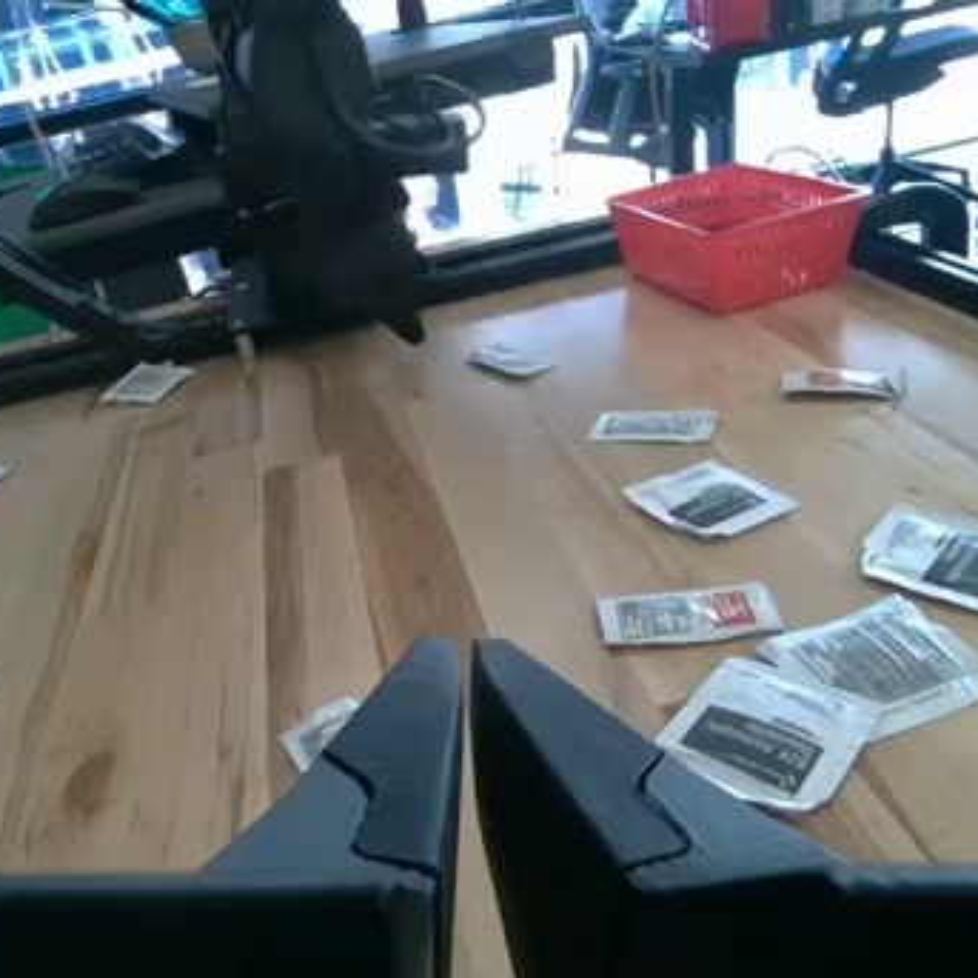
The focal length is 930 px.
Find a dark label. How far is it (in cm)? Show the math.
Pixel: (739, 739)
Edges: (697, 719), (810, 772)
Size in the image = √((810 − 697)² + (772 − 719)²) = 125 px
Actual size ≈ 3.6 cm
Distance from the camera = focal length × actual size / size in the image = 930 × 3.6 / 125 = 26.8 cm
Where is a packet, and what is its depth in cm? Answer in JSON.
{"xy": [973, 565], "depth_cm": 33.4}
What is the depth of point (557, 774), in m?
0.071
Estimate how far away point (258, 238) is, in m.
0.668
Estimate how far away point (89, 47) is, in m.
3.310
